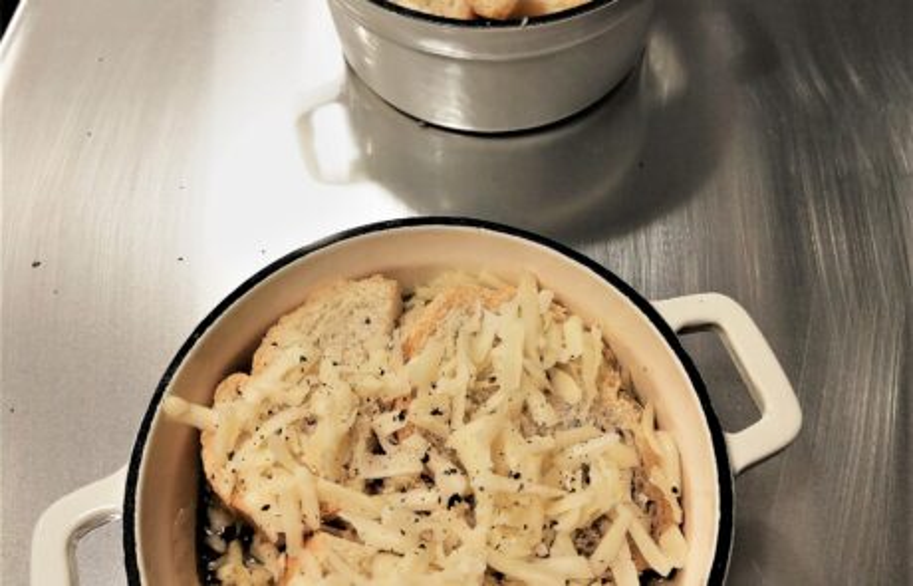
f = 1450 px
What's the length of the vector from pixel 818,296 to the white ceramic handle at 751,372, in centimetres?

10.0

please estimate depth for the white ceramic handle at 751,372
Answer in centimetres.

34.7

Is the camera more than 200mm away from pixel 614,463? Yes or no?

yes

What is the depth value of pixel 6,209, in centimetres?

46.4

